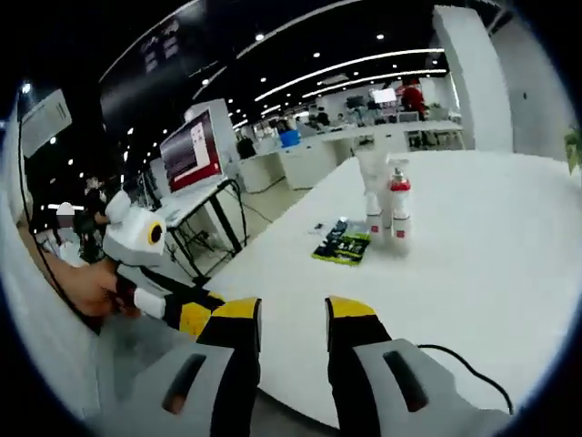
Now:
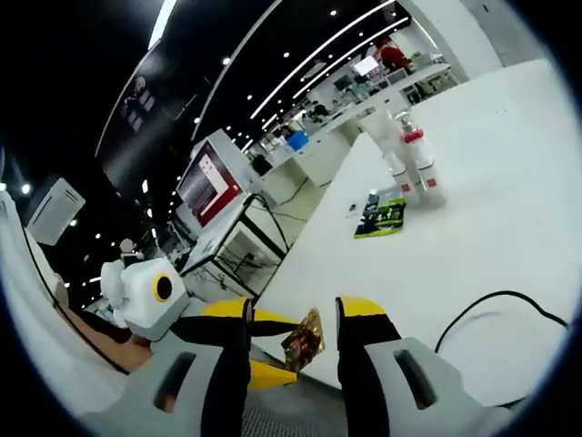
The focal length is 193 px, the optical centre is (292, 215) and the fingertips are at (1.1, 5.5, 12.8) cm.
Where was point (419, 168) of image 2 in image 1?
[394, 218]
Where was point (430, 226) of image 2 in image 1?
[386, 270]
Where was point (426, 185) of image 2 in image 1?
[394, 233]
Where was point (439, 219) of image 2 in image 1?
[396, 267]
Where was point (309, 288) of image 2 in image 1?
[255, 288]
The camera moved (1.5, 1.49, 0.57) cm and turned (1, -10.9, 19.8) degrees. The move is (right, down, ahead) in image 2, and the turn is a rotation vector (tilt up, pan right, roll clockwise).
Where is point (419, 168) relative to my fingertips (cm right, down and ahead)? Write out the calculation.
Same point in image 1: (394, 218)
Lens distortion: too large to triangulate
Estimated depth ≈ 24.9 cm
Right of the camera ≈ 19.9 cm
Down from the camera ≈ -7.3 cm
Offset = (right, down, depth) - fingertips = (19.9, -7.3, 24.9) - (1.1, 5.5, 12.8) = (18.8, -12.8, 12.1) cm
Would closing now pinch that exact spot? no
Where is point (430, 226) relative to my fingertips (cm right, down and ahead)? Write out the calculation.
Same point in image 1: (386, 270)
Lens distortion: too large to triangulate
Estimated depth ≈ 25.2 cm
Right of the camera ≈ 22.1 cm
Down from the camera ≈ 1.8 cm
Offset = (right, down, depth) - fingertips = (22.1, 1.8, 25.2) - (1.1, 5.5, 12.8) = (21.0, -3.7, 12.4) cm
Would closing now pinch that exact spot? no
